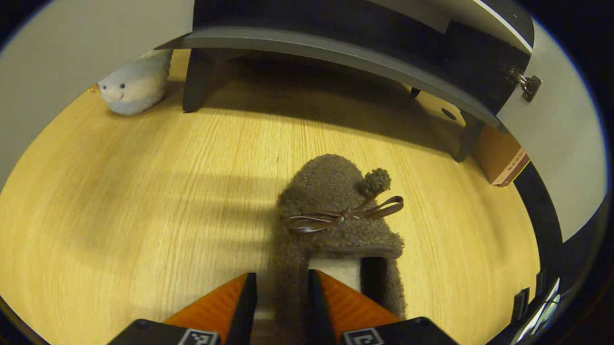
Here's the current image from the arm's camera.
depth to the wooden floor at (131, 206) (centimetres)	16.0
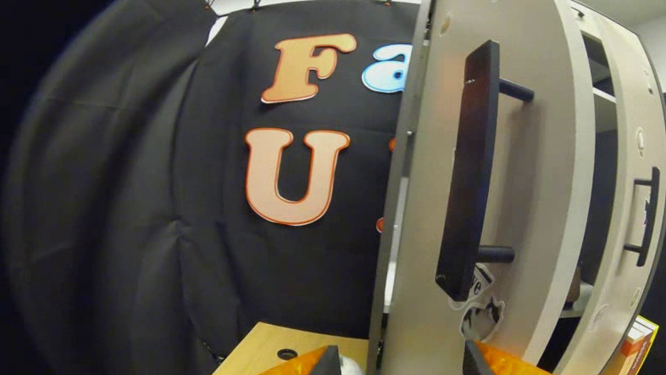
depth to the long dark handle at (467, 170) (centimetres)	12.8
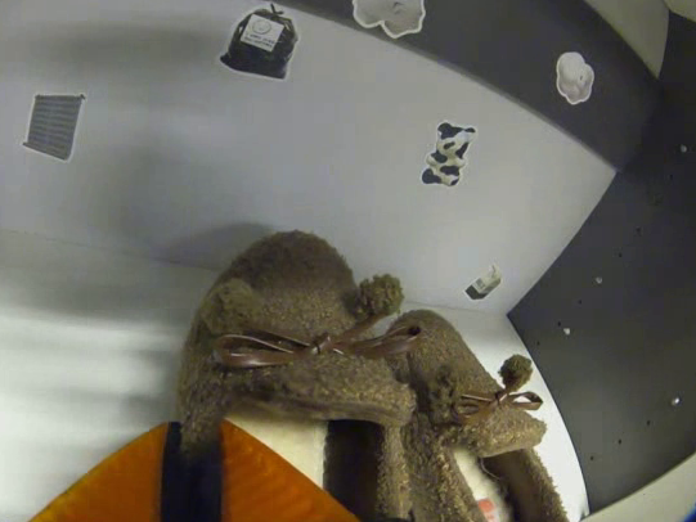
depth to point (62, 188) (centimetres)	19.4
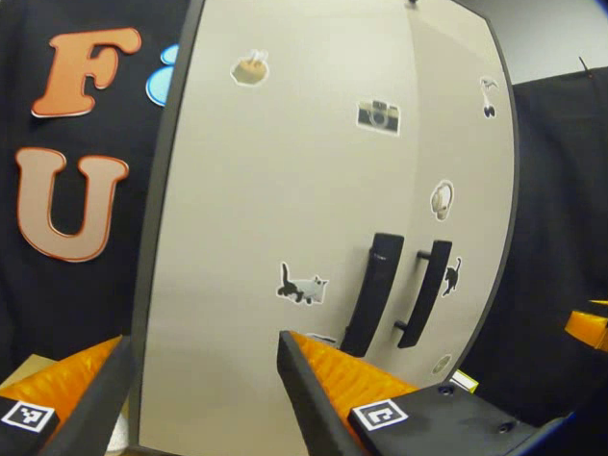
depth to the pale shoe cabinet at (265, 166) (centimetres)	29.6
